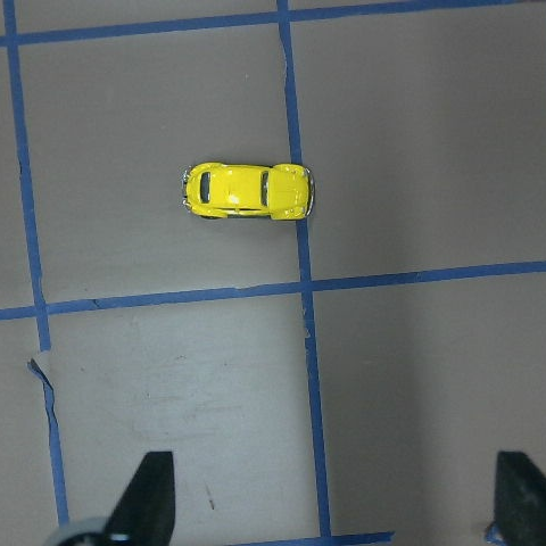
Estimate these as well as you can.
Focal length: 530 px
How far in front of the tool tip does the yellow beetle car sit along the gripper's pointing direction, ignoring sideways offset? About 29.8 centimetres.
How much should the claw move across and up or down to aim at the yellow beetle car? Correction is 7.2 centimetres left and 9.8 centimetres up.
